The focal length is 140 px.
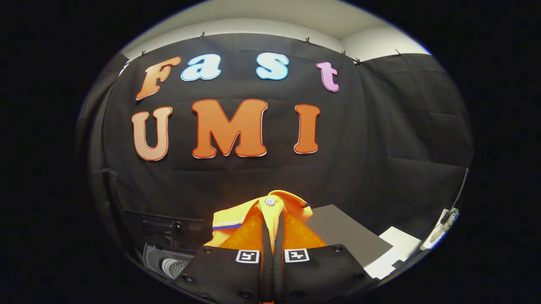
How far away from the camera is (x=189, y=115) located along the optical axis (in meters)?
0.565

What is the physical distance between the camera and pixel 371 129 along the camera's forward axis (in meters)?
0.933

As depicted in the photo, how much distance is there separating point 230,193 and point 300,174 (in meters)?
0.418

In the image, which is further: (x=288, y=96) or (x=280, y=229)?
(x=288, y=96)

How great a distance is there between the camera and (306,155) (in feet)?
2.557

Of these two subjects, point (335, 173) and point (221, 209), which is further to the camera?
point (335, 173)

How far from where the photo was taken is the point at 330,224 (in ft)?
1.167

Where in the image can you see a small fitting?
(447, 219)

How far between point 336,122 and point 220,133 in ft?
2.339

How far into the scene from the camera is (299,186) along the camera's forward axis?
79.8 cm

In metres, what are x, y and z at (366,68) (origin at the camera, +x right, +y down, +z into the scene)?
(0.880, -0.930, 0.788)

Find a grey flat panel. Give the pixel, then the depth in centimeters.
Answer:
[342, 234], 29.6 centimeters

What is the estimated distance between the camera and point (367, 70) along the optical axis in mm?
781

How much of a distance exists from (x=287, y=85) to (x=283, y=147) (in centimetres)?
42.1

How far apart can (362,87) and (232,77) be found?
1.049 m

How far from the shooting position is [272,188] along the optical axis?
0.748 m

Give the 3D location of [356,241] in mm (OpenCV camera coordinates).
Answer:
(234, 290, 248)

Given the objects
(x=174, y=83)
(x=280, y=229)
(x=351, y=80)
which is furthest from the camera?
(x=351, y=80)

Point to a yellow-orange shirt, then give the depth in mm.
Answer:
(270, 213), 123 mm

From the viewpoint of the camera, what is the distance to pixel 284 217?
4.77 inches

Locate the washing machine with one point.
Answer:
[169,259]
